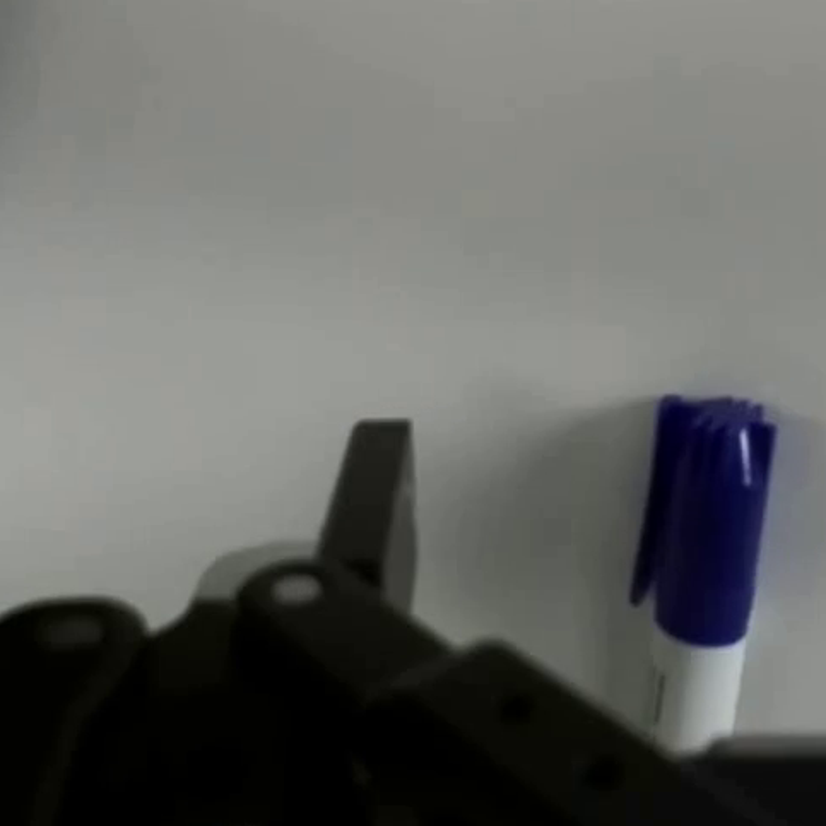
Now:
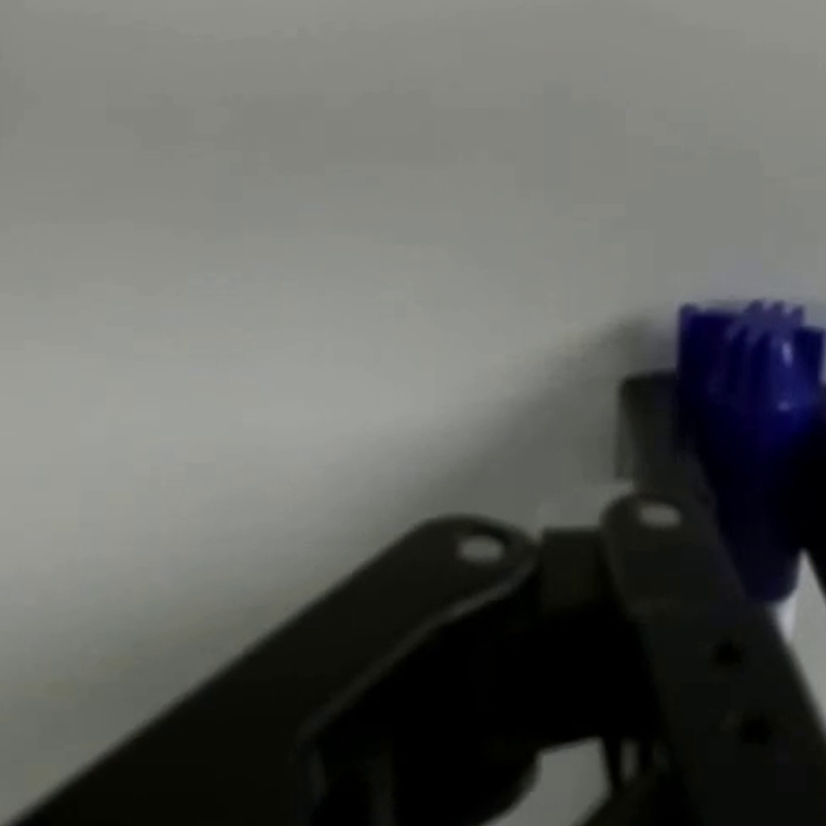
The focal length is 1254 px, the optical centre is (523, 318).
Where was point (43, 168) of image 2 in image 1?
[114, 81]
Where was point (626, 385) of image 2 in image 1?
moved
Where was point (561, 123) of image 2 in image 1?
[532, 118]
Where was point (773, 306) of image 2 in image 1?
moved
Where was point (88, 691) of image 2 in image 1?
[70, 522]
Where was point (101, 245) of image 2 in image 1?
[148, 151]
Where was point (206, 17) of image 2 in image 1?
out of view
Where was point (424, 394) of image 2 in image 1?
[386, 323]
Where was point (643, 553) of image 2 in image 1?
on the gripper
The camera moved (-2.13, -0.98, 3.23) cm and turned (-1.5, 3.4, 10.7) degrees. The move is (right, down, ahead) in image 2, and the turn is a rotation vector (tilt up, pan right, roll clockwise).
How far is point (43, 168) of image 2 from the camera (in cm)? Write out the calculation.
Same point in image 1: (114, 81)
Lens distortion: small
Without the rotation = (114, 81) rotated by (1.5, -3.4, -10.7) degrees = (-13, 131)
Parallax in x = -13 − 43 = -56 px
Pixels from centre = -13 − 523 = -536 px
Depth = (focal length × move right − pixels from centre × move ahead) ÷ parallax = (1254 × (-2.13) − (-536) × 3.23) ÷ (-56) = (-2671.02 − (-1731.28)) ÷ (-56) = -939.74 ÷ (-56) = 16.8 cm
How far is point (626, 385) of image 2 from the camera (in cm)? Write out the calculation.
Same point in image 1: it moved, so can't triangulate
Estimated depth ≈ 16.2 cm
